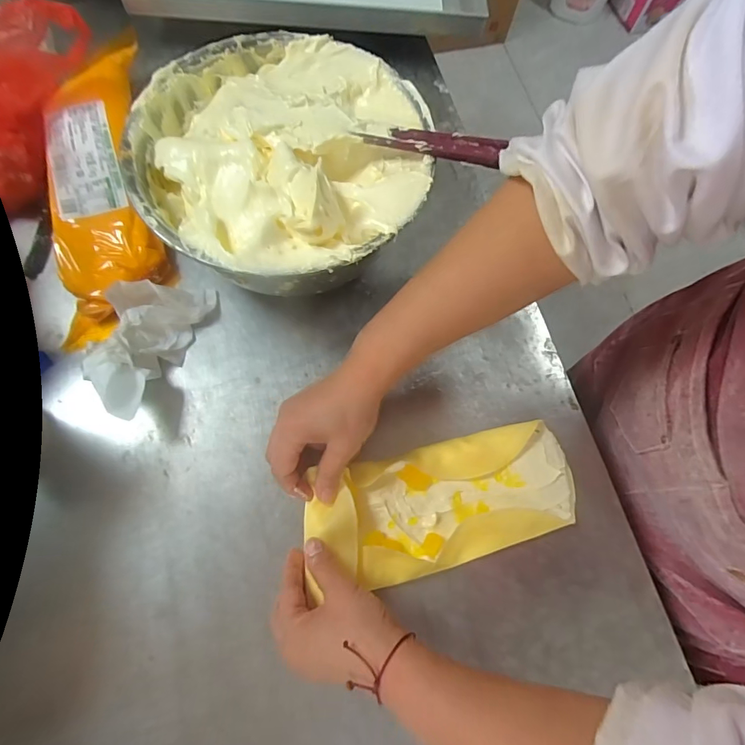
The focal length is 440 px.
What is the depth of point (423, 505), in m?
0.369
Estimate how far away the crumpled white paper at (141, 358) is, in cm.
40.7
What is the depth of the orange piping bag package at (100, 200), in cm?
46.9
